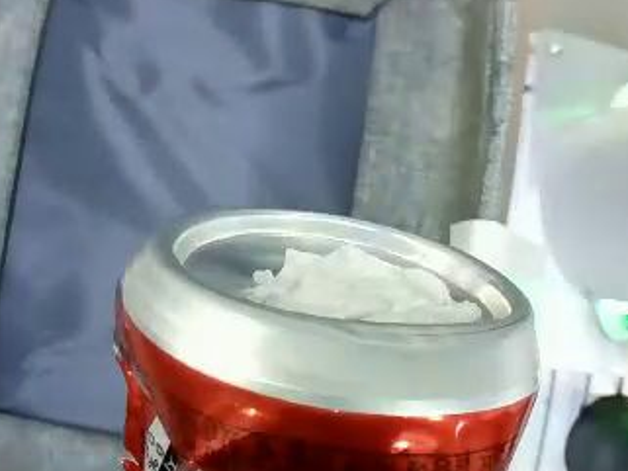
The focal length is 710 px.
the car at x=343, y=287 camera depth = not in this picture
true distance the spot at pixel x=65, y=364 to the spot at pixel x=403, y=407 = 0.260 m
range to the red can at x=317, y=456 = 0.081 m
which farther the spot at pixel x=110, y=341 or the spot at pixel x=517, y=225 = the spot at pixel x=517, y=225
